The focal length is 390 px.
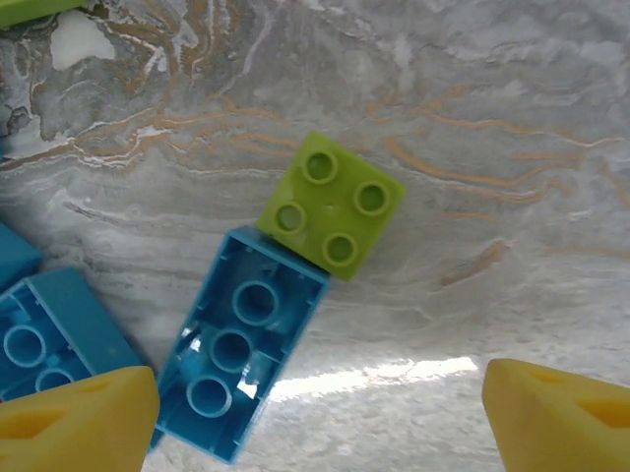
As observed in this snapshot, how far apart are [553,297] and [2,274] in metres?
0.174

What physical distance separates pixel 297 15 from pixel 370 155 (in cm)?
4.9

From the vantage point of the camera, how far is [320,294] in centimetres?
10.6

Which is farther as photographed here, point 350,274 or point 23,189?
point 23,189

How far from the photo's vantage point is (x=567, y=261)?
123 mm

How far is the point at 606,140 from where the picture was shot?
0.386 ft

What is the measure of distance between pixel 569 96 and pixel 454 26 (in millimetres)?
42

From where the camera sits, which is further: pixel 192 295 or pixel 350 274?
pixel 192 295

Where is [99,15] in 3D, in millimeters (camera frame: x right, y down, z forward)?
(-70, -72, 123)

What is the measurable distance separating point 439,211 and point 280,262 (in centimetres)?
5.5

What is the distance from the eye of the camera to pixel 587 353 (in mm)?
126

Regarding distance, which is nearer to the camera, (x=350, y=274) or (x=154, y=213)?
(x=350, y=274)

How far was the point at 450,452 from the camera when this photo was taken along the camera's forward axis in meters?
0.133

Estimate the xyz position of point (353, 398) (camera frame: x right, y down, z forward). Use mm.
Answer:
(13, 56, 133)

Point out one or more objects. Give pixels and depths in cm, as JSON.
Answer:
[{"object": "upside-down light blue brick", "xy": [241, 354], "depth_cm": 11.4}, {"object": "square yellow-green brick", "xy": [333, 205], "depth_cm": 10.6}]

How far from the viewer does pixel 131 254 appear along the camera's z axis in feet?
0.432

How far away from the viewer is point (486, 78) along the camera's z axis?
0.118 metres

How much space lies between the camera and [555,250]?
4.83 inches
